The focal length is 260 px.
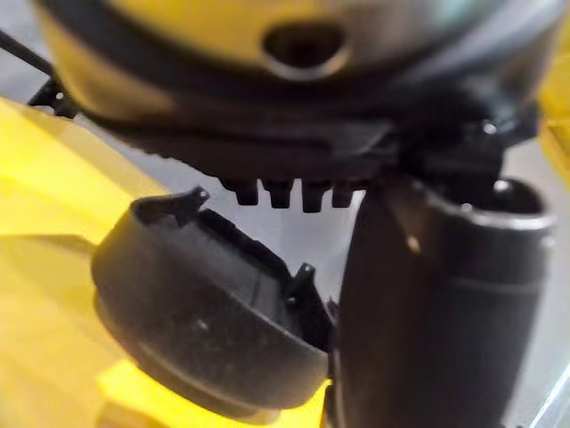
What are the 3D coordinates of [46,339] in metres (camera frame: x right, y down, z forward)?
(-0.071, 0.031, 0.075)

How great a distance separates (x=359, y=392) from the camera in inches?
2.38

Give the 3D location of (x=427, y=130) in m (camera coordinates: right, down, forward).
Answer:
(0.026, -0.020, 0.053)

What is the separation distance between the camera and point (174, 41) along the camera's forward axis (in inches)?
1.79

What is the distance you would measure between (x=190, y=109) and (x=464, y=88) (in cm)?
5.1

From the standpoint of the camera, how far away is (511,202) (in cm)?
5.1

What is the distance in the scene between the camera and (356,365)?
61mm

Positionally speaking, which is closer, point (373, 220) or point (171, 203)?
point (373, 220)

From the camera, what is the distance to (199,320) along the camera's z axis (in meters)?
0.09

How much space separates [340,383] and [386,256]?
37 millimetres

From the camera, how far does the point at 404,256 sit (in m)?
0.05

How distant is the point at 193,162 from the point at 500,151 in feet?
0.22

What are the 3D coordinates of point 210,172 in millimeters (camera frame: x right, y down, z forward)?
(-23, -15, 71)

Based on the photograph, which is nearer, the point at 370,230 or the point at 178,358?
the point at 370,230

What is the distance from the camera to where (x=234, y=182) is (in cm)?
9.3

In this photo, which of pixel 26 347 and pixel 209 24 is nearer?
pixel 209 24

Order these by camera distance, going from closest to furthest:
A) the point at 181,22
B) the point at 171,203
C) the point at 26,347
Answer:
the point at 181,22 → the point at 26,347 → the point at 171,203

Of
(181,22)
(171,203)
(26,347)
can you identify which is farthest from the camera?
(171,203)

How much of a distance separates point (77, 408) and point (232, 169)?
0.07m

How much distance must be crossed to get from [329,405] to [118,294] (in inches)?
3.04

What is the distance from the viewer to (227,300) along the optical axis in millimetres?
91

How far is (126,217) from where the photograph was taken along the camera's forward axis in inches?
4.05

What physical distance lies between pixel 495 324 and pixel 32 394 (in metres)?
0.10
